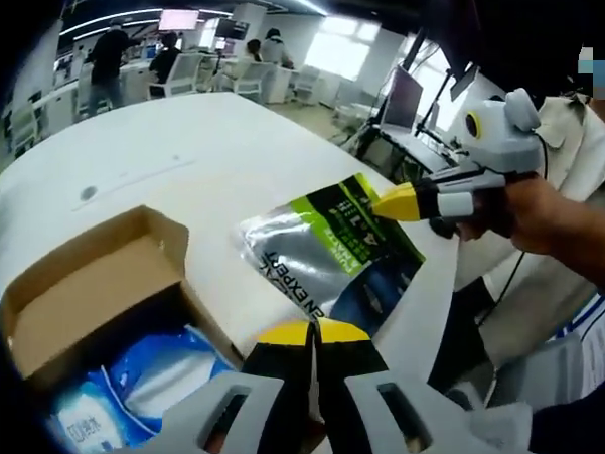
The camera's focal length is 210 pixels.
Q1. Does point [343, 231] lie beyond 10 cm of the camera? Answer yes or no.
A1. Yes.

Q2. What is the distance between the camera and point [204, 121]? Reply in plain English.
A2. From where the picture was taken, point [204, 121] is about 55.0 cm away.

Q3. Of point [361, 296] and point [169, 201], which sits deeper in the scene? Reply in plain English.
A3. Seen from the camera, of point [361, 296] and point [169, 201] the further one is point [169, 201].

